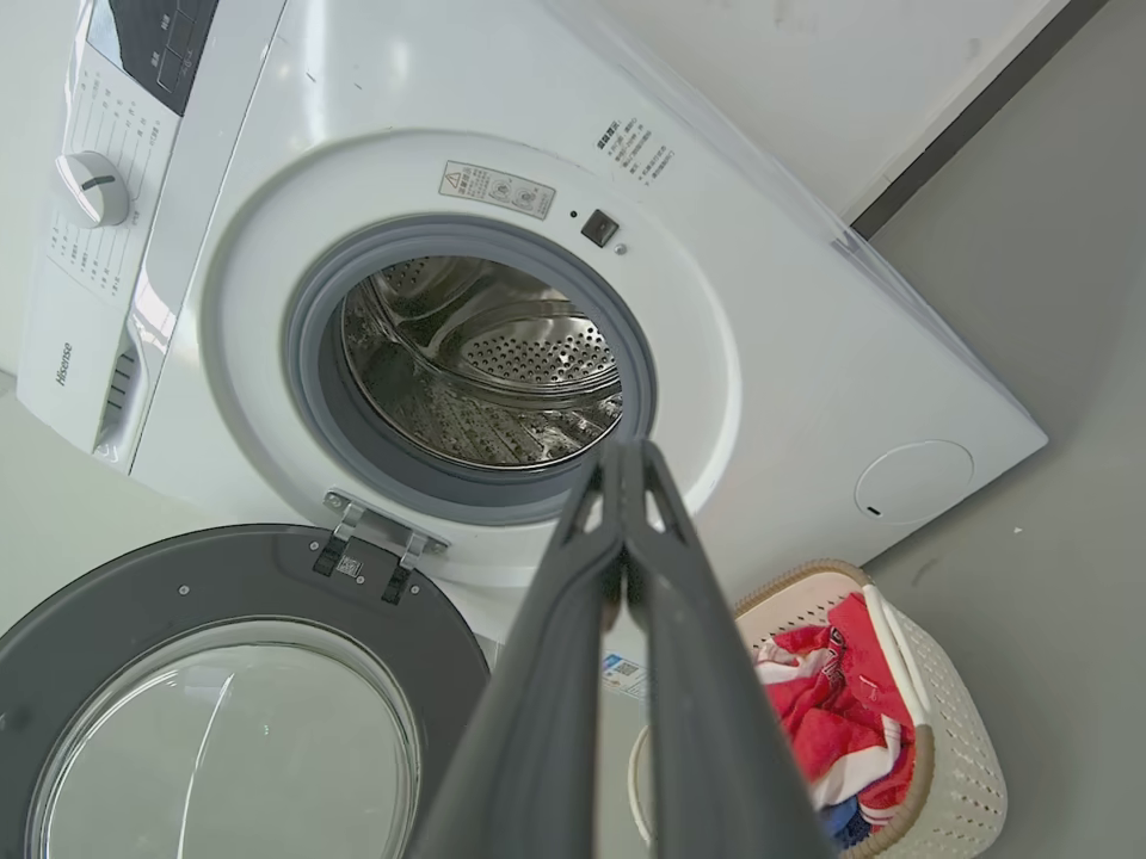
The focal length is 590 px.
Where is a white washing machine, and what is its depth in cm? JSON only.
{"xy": [442, 204], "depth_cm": 44.7}
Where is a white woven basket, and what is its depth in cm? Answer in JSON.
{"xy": [950, 815], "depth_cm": 39.2}
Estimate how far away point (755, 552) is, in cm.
64.1
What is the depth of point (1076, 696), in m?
0.455
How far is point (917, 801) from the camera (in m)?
0.372
